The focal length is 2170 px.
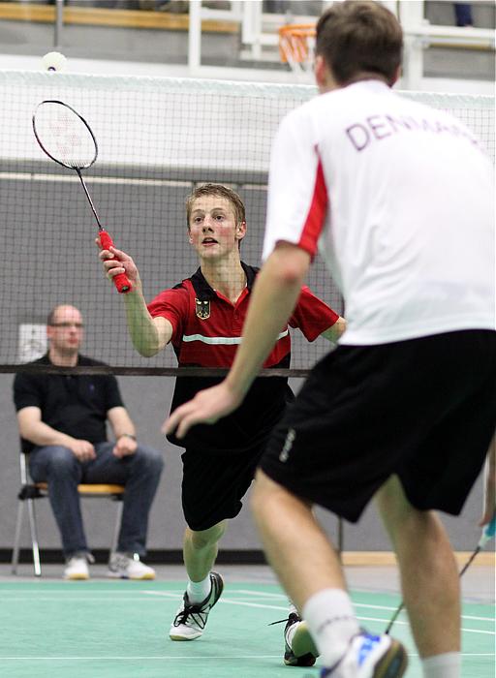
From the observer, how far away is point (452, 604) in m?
4.78

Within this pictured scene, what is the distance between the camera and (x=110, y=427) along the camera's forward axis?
49.8ft

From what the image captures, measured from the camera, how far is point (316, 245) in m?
4.32

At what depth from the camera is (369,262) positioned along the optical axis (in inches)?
171

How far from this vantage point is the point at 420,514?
190 inches

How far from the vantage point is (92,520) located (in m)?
15.4

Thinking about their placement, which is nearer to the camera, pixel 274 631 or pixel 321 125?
pixel 321 125

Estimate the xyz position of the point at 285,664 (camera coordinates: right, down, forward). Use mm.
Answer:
(131, 1142, 7617)

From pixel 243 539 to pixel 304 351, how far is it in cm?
161

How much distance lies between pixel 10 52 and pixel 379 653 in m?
13.6

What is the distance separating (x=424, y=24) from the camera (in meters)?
18.6

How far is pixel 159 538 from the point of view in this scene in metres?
15.4

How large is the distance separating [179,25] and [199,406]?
14.0 m

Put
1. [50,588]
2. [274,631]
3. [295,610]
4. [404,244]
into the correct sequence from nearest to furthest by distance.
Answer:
[404,244] < [295,610] < [274,631] < [50,588]

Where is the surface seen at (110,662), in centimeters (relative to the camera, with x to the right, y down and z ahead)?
(-48, 113, 755)

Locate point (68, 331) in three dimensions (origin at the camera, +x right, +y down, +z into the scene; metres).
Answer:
(-1.13, -0.05, 13.70)

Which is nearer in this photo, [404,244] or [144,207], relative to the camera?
[404,244]

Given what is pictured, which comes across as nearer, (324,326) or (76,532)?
(324,326)

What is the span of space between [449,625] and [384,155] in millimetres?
1097

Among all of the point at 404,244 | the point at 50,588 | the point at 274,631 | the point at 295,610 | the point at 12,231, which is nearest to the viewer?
the point at 404,244

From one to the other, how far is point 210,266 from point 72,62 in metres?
9.36

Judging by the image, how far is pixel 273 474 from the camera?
14.3 feet

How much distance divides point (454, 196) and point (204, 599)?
14.4 feet
